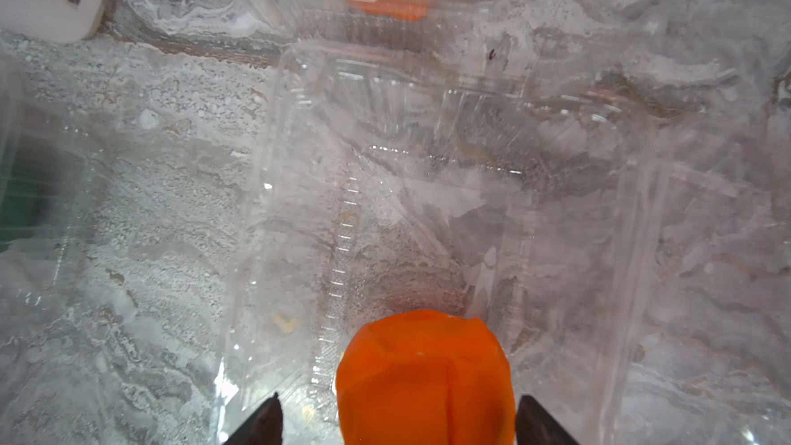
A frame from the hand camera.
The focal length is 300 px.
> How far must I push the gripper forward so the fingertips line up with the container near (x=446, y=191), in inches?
approx. 3.5 inches
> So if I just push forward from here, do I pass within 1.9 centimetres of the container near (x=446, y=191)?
nope
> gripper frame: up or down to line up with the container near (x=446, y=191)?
up
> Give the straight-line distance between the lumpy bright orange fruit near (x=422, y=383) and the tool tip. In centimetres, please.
approx. 1.2 centimetres
